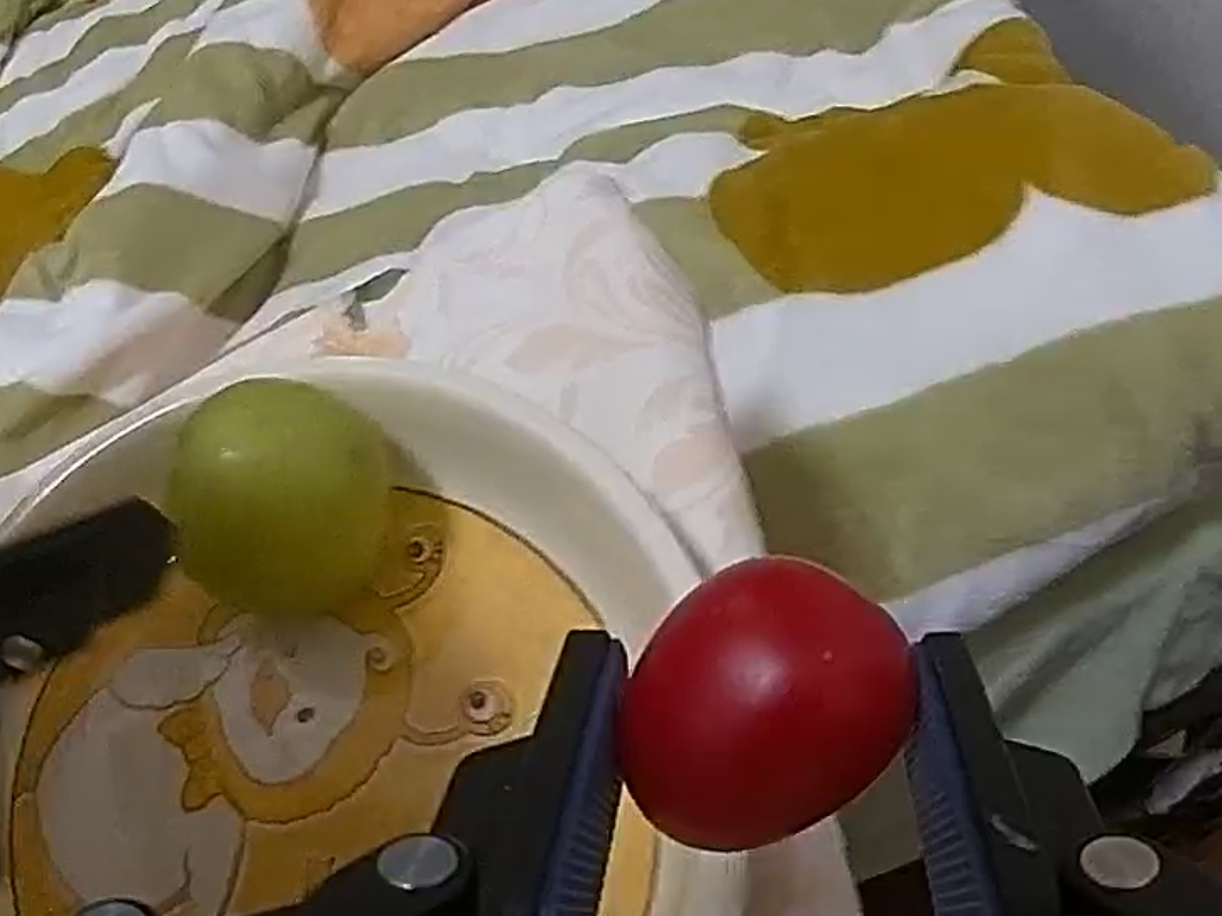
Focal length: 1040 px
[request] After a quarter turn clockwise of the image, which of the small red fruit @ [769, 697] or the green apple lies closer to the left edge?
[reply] the small red fruit
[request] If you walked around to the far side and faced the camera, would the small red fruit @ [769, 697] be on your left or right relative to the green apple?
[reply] left
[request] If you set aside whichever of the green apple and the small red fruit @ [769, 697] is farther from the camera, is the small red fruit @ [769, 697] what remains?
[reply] yes
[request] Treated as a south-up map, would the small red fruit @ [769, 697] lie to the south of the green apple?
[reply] no
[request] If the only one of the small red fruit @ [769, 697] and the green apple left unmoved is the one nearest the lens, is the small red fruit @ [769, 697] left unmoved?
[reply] yes
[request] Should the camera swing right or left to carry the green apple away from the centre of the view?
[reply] right
